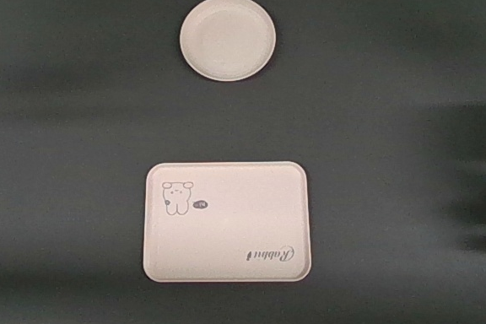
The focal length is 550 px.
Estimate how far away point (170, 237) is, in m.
1.02
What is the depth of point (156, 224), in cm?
103.2
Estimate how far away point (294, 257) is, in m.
1.00
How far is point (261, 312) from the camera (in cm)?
97.2
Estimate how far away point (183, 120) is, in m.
1.10
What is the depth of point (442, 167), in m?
1.04
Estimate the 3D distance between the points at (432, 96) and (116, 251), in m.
0.68
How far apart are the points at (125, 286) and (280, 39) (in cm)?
57.0
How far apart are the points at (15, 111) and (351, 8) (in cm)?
73.2
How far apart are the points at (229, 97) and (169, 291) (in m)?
0.39
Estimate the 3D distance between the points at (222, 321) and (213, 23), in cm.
58.9
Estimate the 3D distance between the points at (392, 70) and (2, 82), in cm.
80.4
